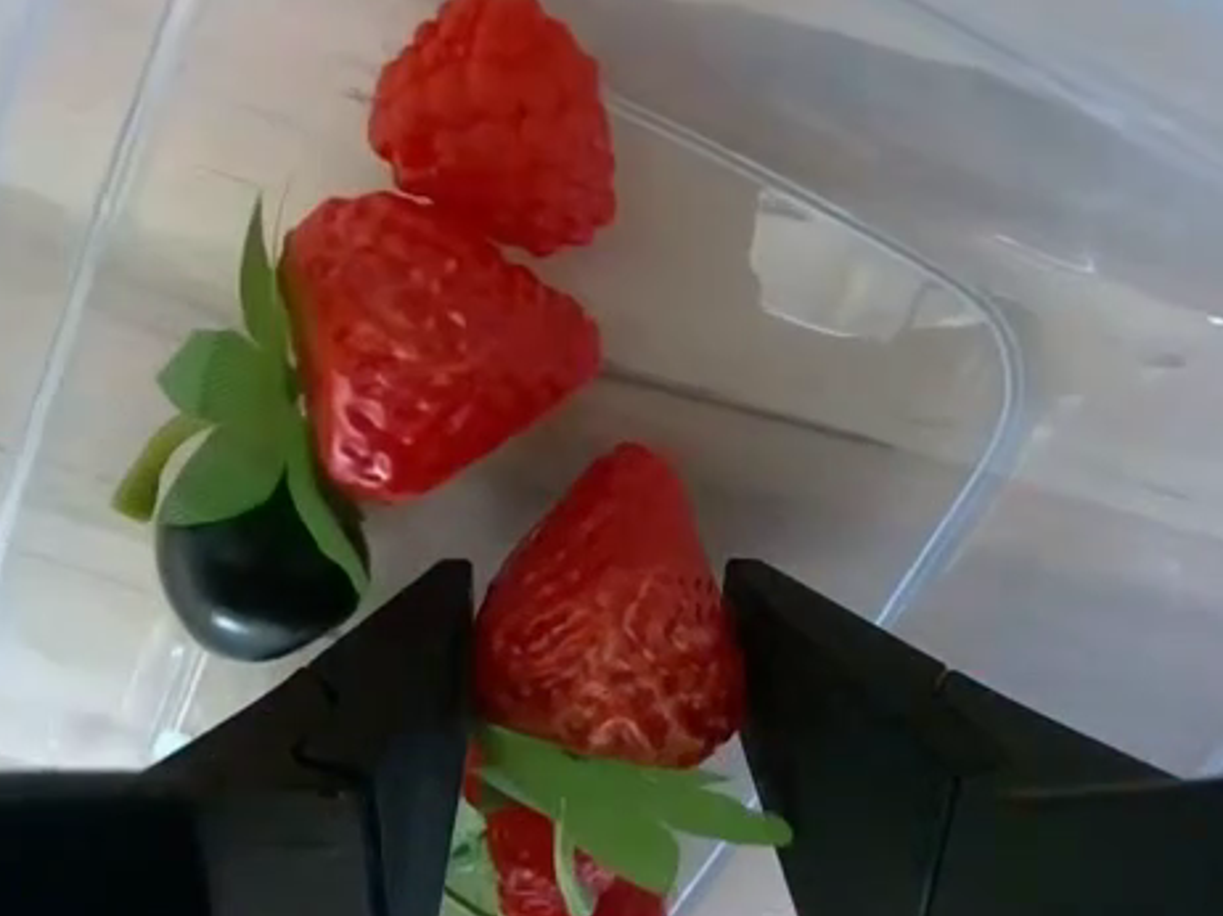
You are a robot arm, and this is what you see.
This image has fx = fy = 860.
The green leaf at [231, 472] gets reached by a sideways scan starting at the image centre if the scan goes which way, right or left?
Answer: left
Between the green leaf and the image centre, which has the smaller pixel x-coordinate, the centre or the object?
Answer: the object
